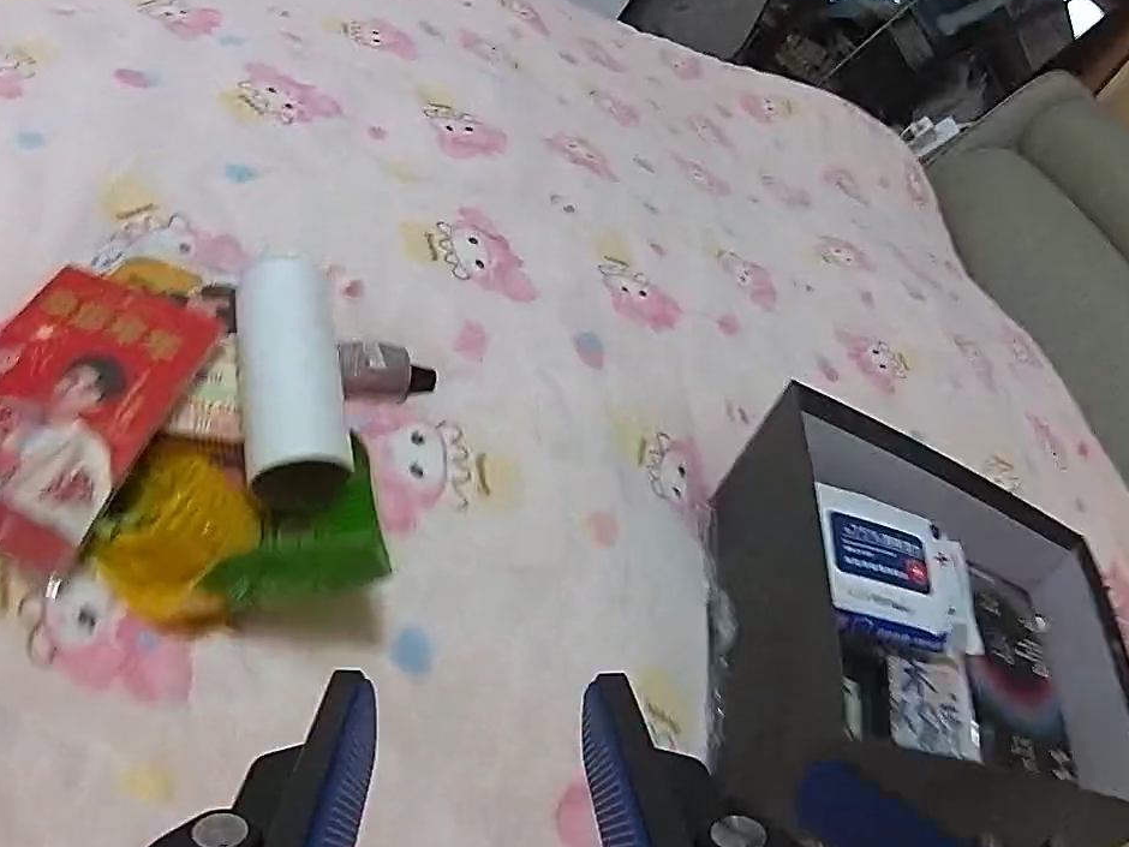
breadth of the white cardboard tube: 1.6 inches
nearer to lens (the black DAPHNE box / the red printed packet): the red printed packet
